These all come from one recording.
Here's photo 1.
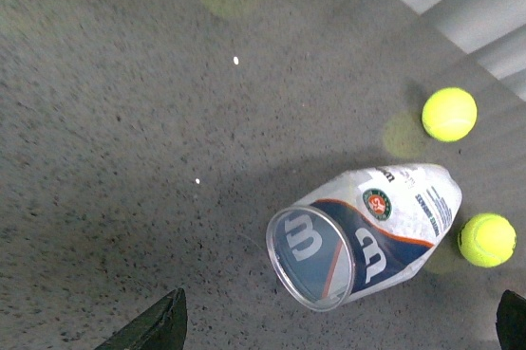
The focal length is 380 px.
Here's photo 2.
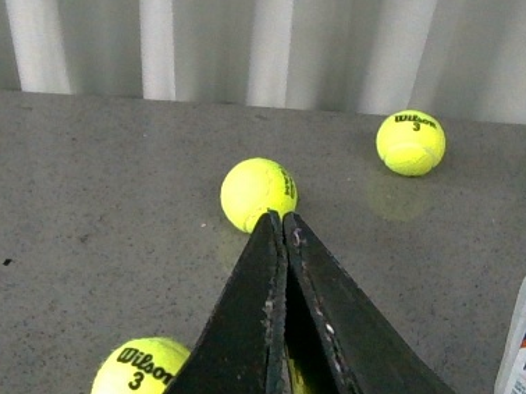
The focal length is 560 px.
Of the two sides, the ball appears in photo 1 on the right.
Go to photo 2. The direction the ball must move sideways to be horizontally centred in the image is left.
